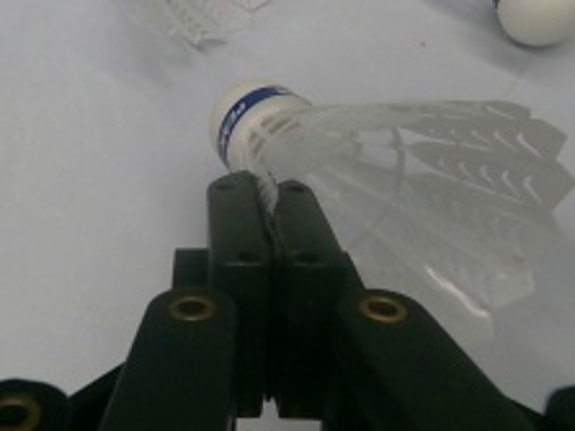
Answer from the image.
- I want to know how far the surface at x=132, y=316 is from the camera. (in millimeters) Just the number.
= 163
- Report the depth value at the surface at x=253, y=310. (in millimeters) Just the number.
= 82
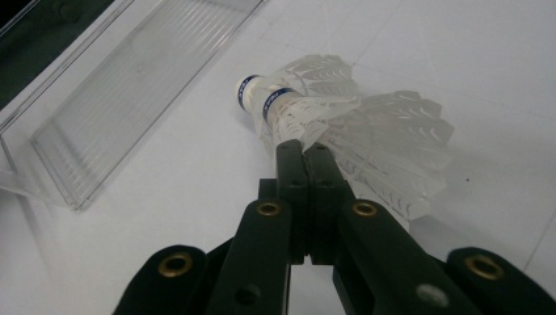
- I want to know how far the surface at x=449, y=206 is from the camera. (in millimeters) Just the number.
= 129
- Report the depth value at the surface at x=47, y=110. (in millimeters) Just the number.
= 317
